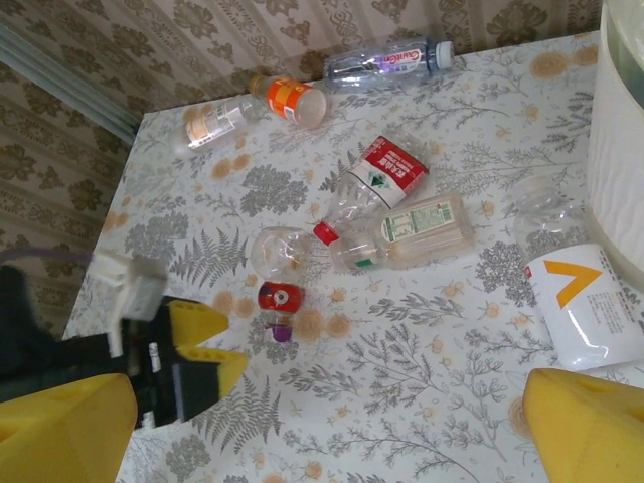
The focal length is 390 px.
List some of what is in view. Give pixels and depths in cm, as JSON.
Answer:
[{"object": "bin", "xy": [619, 140], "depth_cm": 22.4}]

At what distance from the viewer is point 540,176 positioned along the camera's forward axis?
407 mm

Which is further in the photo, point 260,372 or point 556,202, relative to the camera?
point 260,372

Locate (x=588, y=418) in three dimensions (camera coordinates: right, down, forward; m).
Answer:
(0.049, 0.033, 0.073)

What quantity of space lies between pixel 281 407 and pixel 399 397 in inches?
5.90

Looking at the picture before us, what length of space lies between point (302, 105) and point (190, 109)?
324mm

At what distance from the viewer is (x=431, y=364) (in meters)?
0.420

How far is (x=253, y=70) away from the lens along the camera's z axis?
0.660 metres

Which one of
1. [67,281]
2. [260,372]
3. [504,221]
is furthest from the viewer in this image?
[67,281]

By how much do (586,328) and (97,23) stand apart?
0.772 m

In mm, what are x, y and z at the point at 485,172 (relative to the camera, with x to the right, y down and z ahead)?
(191, -82, 466)

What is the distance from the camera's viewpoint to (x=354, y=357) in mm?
459

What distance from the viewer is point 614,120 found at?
0.721ft

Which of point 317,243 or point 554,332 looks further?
point 317,243

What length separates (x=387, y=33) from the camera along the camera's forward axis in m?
0.538

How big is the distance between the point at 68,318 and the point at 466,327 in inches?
30.09

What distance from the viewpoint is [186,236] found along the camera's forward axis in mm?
655

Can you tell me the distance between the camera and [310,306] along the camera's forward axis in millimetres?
508
